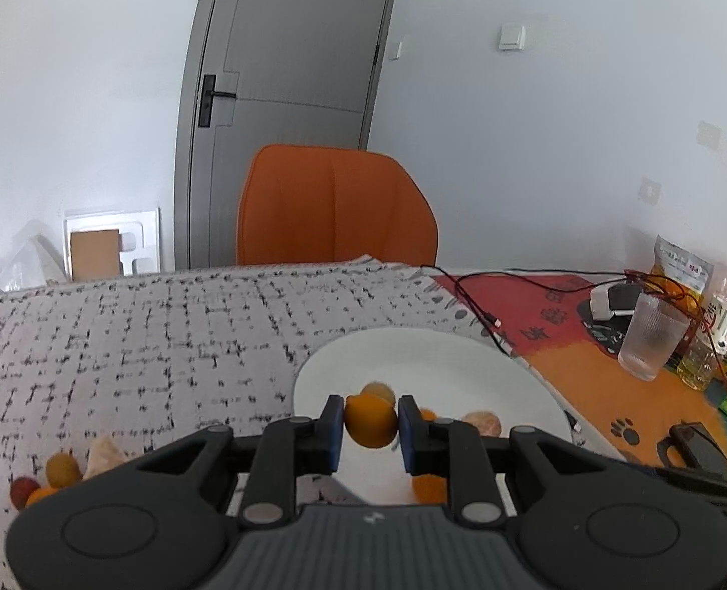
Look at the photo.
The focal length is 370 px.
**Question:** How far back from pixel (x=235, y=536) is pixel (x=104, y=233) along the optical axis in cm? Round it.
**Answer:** Looks like 125 centimetres.

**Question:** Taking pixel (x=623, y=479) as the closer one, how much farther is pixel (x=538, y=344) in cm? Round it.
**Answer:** 38 centimetres behind.

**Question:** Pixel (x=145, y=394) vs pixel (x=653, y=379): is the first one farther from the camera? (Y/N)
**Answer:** N

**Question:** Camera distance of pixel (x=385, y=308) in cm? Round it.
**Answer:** It's roughly 44 centimetres from the lens.

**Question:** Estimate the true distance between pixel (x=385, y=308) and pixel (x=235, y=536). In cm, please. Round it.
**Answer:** About 40 centimetres.

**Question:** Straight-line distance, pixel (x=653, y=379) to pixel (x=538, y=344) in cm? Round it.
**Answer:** Looks like 19 centimetres.

